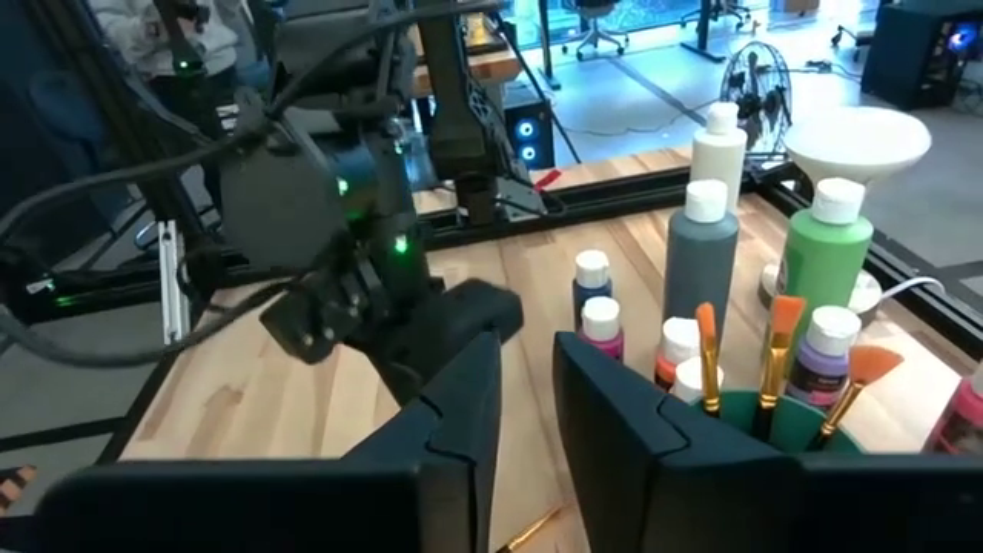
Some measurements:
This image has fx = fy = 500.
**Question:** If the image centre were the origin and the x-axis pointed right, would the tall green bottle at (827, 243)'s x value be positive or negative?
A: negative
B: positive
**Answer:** B: positive

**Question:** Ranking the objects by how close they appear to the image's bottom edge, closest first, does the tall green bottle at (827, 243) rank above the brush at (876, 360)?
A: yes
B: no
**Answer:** B: no

